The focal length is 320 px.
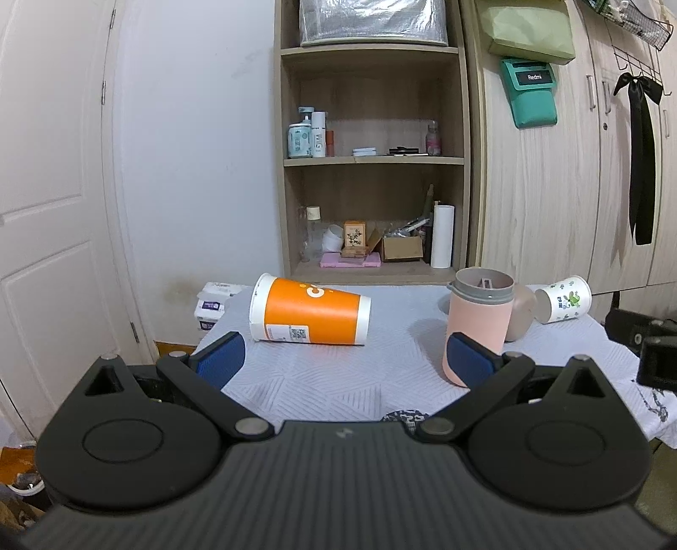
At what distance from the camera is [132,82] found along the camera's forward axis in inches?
39.26

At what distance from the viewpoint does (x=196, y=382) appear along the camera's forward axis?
0.245 ft

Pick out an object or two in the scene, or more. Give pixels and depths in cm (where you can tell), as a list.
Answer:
- white door [51, 212]
- orange paper cup [311, 315]: 35.6 cm

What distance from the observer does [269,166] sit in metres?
1.113

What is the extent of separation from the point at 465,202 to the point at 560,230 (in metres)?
0.287

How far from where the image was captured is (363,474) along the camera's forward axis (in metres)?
0.047

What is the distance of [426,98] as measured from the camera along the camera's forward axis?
0.935m

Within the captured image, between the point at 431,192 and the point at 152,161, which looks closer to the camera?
the point at 431,192

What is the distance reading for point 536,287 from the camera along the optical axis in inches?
20.16

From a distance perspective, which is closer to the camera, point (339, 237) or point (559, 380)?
point (559, 380)

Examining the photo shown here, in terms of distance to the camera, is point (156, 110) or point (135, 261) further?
point (135, 261)

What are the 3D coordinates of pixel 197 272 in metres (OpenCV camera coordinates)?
(-0.626, 0.057, 1.260)

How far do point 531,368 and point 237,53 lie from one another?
4.315 feet

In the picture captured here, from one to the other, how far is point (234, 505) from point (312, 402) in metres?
0.266

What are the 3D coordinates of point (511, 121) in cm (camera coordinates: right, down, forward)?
(41.1, -33.7, 63.6)

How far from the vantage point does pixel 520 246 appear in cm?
72.7

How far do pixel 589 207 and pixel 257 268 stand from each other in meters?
1.190

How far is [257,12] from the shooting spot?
920mm
